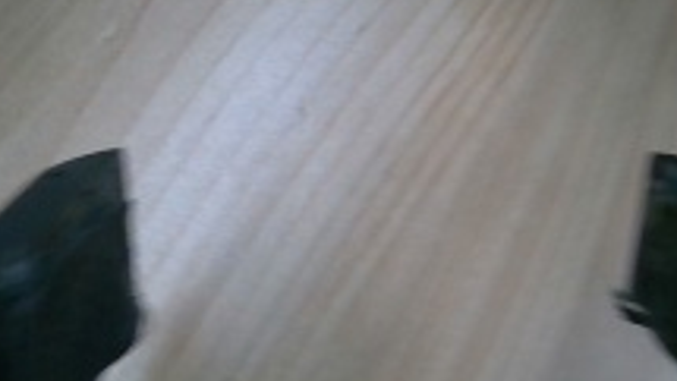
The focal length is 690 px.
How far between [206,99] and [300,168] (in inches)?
1.02

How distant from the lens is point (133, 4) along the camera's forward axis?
154 mm

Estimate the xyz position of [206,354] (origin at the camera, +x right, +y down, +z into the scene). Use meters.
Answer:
(-0.026, 0.032, 0.134)

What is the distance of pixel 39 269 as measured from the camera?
0.066 metres

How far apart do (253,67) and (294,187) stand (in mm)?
30

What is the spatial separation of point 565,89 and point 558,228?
3.5 centimetres

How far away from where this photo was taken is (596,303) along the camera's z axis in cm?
15.0

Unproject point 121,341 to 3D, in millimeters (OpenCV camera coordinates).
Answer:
(-28, 20, 88)

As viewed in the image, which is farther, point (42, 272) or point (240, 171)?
point (240, 171)

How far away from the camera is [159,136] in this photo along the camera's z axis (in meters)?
0.145

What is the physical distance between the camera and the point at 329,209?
0.147 meters

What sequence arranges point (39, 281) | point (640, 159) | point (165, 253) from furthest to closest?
point (640, 159) → point (165, 253) → point (39, 281)

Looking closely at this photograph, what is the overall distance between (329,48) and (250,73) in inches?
0.77

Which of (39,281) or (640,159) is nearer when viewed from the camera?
(39,281)

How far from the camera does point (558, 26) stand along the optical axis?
0.559 ft

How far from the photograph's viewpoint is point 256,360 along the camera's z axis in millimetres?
135

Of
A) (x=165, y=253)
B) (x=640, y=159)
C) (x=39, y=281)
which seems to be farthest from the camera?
(x=640, y=159)

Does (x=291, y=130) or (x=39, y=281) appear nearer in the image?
(x=39, y=281)

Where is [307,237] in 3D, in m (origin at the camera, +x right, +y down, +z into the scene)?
(-0.007, 0.010, 0.144)

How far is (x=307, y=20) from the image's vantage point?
15.9cm

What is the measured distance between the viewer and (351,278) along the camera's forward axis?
14.3 cm

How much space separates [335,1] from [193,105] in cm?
4.3
